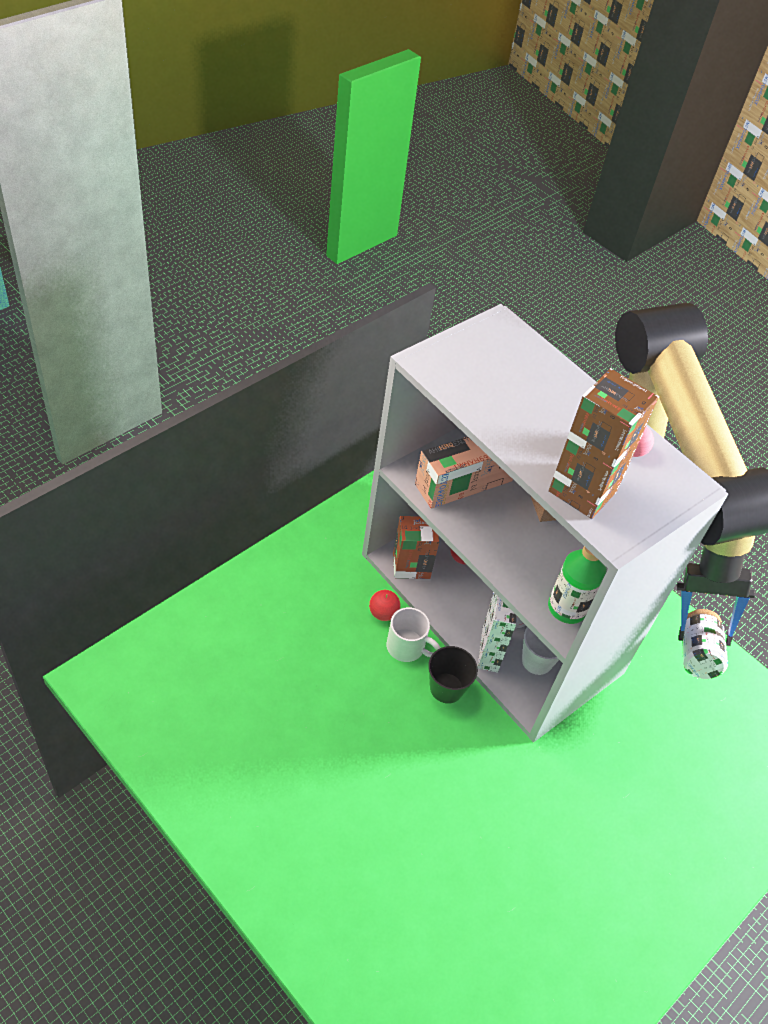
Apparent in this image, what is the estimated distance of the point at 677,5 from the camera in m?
3.385

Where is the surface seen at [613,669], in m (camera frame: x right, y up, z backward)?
(0.418, -0.287, -1.840)

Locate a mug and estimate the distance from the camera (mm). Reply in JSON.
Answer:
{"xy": [409, 635], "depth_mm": 1931}

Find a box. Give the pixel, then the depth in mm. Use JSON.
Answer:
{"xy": [414, 548], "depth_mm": 1921}

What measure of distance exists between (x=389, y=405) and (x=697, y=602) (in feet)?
5.633

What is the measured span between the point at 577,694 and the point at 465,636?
9.87 inches

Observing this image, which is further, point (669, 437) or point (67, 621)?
point (669, 437)

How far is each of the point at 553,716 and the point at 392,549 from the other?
0.478 metres

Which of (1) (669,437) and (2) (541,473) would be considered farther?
(1) (669,437)

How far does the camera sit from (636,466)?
5.008ft

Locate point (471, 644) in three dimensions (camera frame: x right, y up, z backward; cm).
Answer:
(16.6, -25.2, -192.1)

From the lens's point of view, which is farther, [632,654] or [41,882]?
[41,882]

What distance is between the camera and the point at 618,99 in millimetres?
4452

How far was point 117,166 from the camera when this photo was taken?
2555 millimetres

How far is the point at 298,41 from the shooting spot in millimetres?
4268

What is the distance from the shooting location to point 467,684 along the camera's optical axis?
1843mm

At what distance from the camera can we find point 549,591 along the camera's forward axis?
1691 millimetres

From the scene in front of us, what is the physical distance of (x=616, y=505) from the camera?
4.835ft

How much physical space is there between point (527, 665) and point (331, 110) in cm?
344.5
